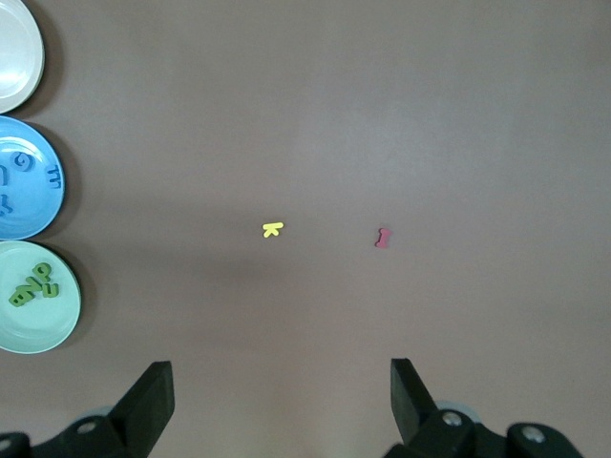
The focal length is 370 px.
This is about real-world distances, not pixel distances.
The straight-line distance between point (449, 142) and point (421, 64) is 5.1in.
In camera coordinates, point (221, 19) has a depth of 22.3in.
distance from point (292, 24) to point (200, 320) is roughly 19.9in
